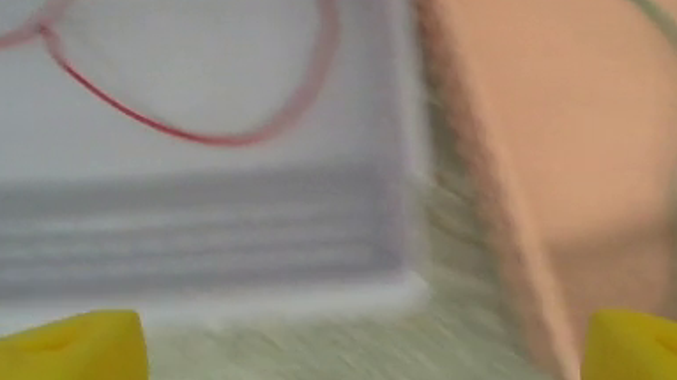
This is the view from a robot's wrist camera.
**Question:** I'd like the distance from the camera to the purple basket at (115, 255). Use mm.
**Answer:** 328 millimeters

**Question:** Relative to my gripper, is the purple basket at (115, 255) on the left or the right?
**Answer:** left

